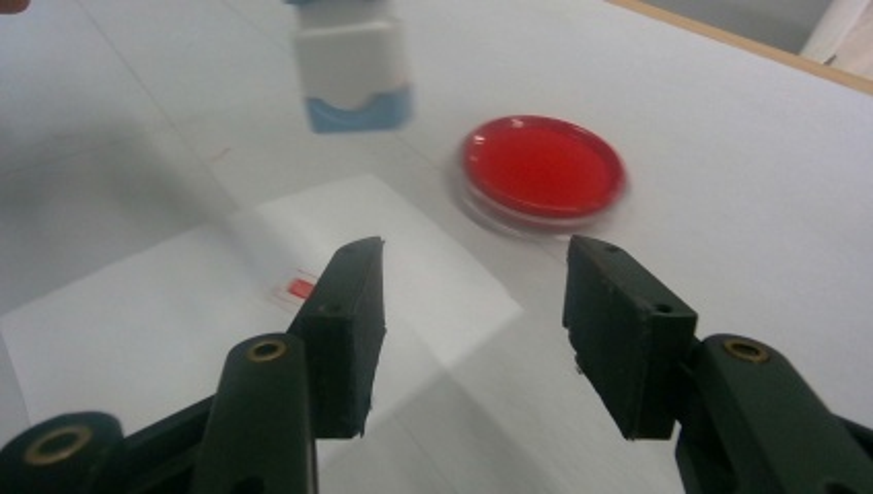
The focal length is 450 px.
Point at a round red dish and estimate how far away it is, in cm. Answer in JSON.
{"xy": [544, 163], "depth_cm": 20.8}
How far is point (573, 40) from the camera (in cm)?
34.5
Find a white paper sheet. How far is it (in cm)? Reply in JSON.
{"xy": [155, 330], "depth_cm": 14.7}
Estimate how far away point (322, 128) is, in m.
0.112
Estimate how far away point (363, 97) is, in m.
0.108
